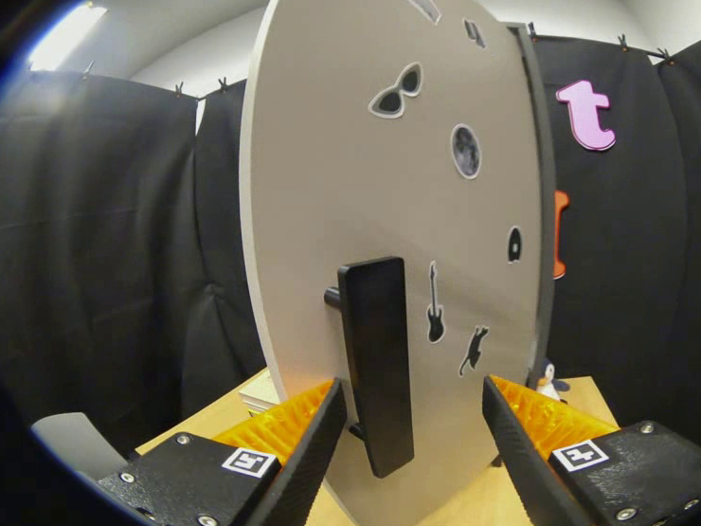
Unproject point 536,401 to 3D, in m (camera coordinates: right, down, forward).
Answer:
(0.078, 0.072, 0.105)

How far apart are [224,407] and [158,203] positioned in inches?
33.62

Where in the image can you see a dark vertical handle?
(376, 366)

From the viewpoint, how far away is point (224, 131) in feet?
3.467

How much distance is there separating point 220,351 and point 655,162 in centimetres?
165.1

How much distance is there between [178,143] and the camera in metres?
1.085

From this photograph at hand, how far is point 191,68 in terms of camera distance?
1454 millimetres

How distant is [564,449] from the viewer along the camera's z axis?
0.061m

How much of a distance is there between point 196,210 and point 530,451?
132.4 cm

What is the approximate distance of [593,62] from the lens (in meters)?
0.488

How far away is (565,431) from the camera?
7.7 cm

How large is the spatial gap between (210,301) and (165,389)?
0.462m

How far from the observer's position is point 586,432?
0.230 feet

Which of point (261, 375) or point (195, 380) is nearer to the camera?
point (261, 375)

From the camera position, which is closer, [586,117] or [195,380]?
[586,117]

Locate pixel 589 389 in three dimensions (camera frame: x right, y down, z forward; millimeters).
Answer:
(597, 392, 564)

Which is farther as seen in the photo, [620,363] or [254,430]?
[620,363]

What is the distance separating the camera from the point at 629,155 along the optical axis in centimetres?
51.8
